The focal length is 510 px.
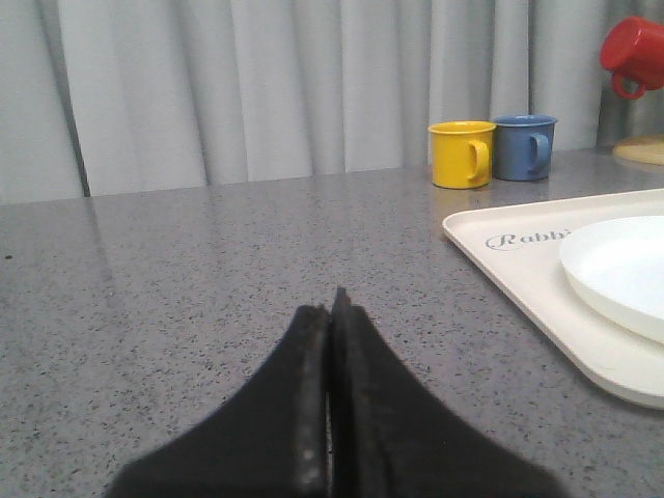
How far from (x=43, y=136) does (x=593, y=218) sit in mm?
634

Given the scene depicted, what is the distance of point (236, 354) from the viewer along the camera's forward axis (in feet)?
0.981

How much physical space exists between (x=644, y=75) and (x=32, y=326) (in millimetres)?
688

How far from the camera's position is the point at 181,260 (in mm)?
445

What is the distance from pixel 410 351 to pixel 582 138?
1.920 feet

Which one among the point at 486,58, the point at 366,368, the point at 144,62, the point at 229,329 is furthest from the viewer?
the point at 486,58

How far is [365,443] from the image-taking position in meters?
0.069

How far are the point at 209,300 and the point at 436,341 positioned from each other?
0.166 metres

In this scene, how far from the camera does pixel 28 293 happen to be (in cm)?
40.5

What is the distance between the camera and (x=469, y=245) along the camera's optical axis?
0.423 m

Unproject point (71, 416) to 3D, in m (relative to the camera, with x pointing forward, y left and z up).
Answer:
(0.257, 0.131, -0.096)

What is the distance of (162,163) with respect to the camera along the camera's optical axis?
2.209 ft

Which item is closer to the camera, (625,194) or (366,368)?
(366,368)

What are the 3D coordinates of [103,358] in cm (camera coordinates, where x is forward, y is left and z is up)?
(30.6, 13.7, -7.9)

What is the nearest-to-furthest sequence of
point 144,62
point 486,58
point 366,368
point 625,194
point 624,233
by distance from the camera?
point 366,368 → point 624,233 → point 625,194 → point 144,62 → point 486,58

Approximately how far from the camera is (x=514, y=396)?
246 mm

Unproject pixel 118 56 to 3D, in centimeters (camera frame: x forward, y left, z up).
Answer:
(62.2, 26.0, 20.6)

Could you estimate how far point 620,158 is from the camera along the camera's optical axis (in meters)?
0.672

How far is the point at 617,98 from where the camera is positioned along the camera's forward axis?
735mm

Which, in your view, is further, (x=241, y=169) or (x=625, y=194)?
(x=241, y=169)

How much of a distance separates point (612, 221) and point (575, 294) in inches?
3.89

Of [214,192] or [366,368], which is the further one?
[214,192]

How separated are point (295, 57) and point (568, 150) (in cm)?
40.9
